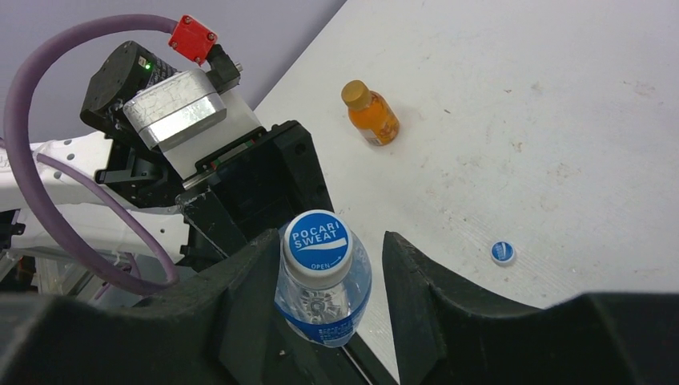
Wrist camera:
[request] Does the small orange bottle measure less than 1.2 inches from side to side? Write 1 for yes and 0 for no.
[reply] 0
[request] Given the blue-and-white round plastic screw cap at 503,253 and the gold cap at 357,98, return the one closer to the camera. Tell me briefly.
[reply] The blue-and-white round plastic screw cap sits closer.
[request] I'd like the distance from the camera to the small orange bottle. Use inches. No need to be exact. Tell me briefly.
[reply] Depth: 21 inches.
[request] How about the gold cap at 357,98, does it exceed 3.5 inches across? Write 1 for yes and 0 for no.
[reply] 0
